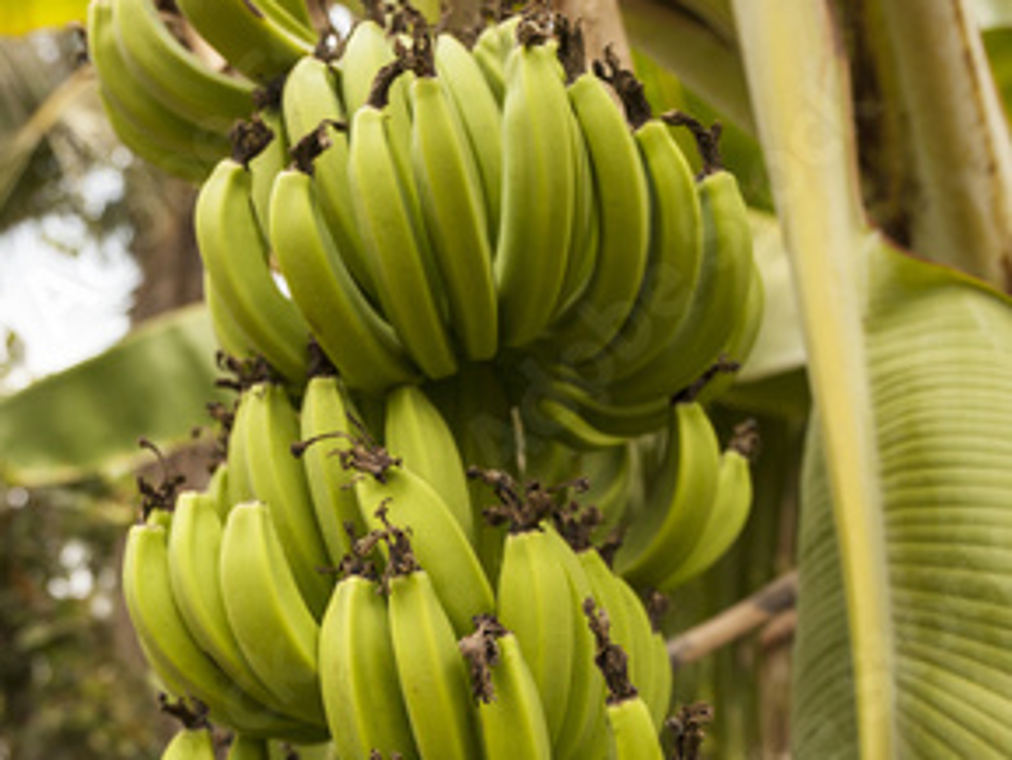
how far away is the surface at (x=838, y=204) from the camera in this shot
Use meters.
=> 1.156
The single banana at (x=534, y=190): less than 2 meters from camera?
=> Yes.
If you measured straight from the single banana at (x=534, y=190) to the surface at (x=838, y=204) with a ruler, what would you get, in meters?
=> 0.293
Find out if the surface at (x=348, y=159) is farther than 0.5 meters from the camera
=> Yes.
